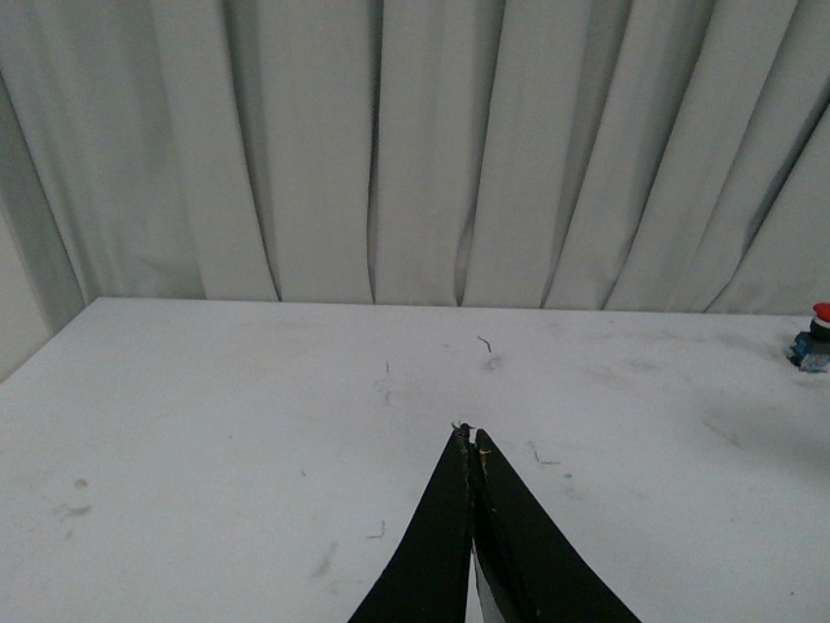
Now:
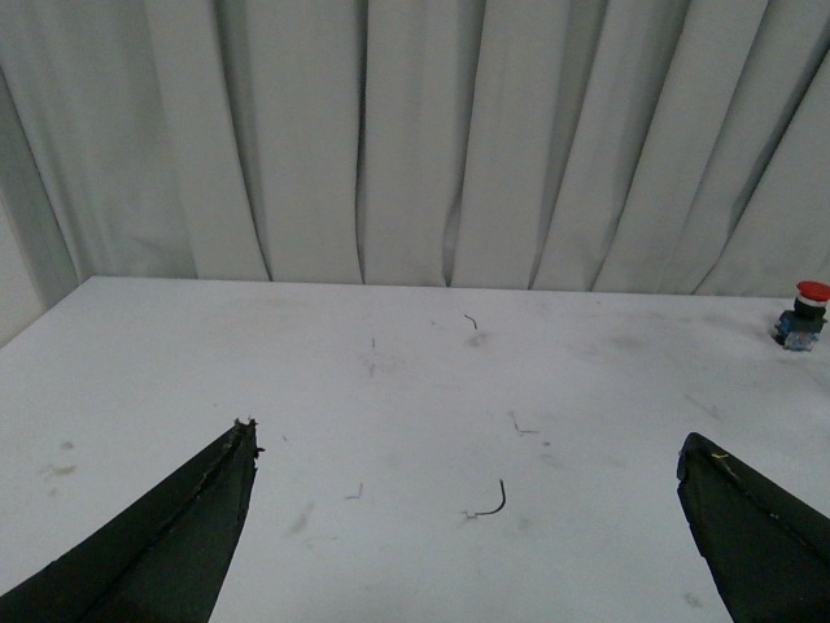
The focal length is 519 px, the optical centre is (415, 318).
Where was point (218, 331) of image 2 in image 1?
[229, 355]
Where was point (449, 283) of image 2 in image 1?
[460, 303]
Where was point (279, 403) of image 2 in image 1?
[295, 433]
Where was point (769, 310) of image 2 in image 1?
[783, 329]
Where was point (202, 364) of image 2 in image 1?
[215, 391]
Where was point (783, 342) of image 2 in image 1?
[799, 363]
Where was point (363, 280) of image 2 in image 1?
[374, 300]
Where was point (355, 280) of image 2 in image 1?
[366, 301]
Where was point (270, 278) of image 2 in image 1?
[279, 298]
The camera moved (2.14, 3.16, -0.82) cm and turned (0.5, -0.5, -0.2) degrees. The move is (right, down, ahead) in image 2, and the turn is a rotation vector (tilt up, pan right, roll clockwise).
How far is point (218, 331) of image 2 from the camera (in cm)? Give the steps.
Match in image 1: (229, 355)
Lens distortion: small
Without the rotation = (229, 355) rotated by (-0.5, 0.5, 0.2) degrees = (234, 359)
Parallax in y = 359 - 331 = 28 px
Pixels from centre = 359 - 318 = 41 px
Depth = (focal length * move down - pixels from centre * move ahead) / parallax = (519 * 3.16 - 41 * (-0.82)) / 28 = (1640.04 - (-33.62)) / 28 = 1673.66 / 28 = 59.8 cm
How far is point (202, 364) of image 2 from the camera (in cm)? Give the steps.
Match in image 1: (215, 391)
Lens distortion: small
Without the rotation = (215, 391) rotated by (-0.5, 0.5, 0.2) degrees = (220, 395)
Parallax in y = 395 - 364 = 31 px
Pixels from centre = 395 - 318 = 77 px
Depth = (focal length * move down - pixels from centre * move ahead) / parallax = (519 * 3.16 - 77 * (-0.82)) / 31 = (1640.04 - (-63.14)) / 31 = 1703.18 / 31 = 54.9 cm
